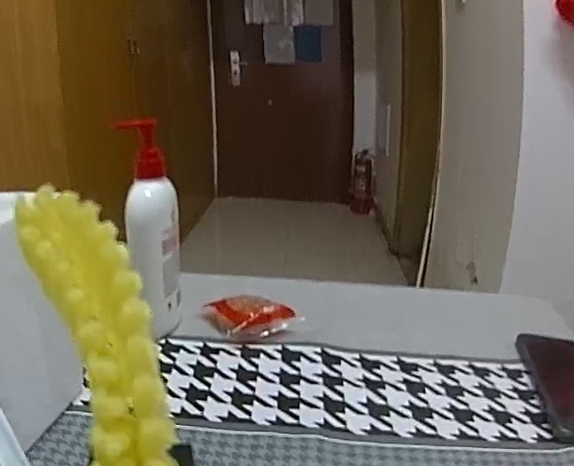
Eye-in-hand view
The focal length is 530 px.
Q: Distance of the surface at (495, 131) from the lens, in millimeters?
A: Approximately 1470 millimeters.
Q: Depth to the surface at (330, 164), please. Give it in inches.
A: It's roughly 157.0 inches from the lens.
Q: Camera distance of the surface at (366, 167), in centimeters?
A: Around 382.8 centimeters.
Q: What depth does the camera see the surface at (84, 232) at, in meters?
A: Close to 0.088 meters.
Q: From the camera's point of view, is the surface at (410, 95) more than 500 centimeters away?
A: No.
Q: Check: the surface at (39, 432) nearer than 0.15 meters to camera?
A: No.
